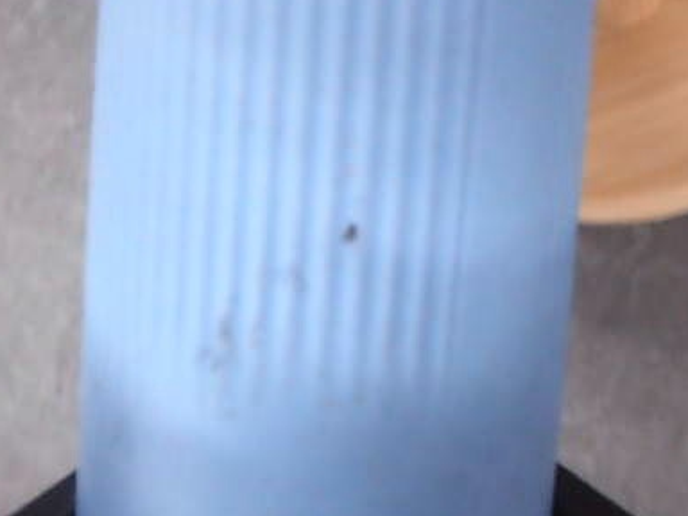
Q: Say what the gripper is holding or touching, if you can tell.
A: It's unclear whether the gripper is holding anything, as a blue ribbed surface fills most of the close-up view.
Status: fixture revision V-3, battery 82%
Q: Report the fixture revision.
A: V-3
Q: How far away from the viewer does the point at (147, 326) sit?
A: 8.4 centimetres
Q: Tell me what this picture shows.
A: The picture shows a blurry close-up of a light blue surface with vertical ridges and a few dark marks, in front of a grey background.
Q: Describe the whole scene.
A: A light blue ribbed surface with a dark speck and some faint smudges fills the middle of the view. Behind it is a mottled grey surface, with part of a rounded, light brown object that looks like wood at the upper right. Dark shapes show at the two bottom corners.
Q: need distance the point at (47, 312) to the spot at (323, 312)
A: 30.2 centimetres
